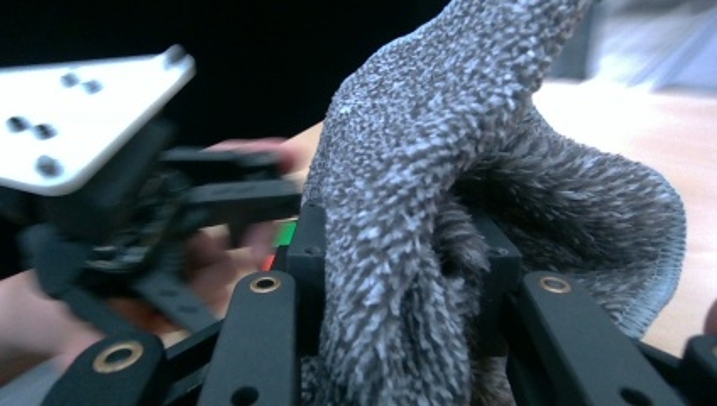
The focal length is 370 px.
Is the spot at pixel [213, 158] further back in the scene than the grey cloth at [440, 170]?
yes
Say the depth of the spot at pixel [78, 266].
about 13 cm
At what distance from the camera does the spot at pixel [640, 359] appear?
about 5 cm
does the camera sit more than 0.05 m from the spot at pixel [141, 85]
yes
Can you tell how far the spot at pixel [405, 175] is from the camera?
about 7 cm
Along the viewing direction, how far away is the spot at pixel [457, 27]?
about 9 cm
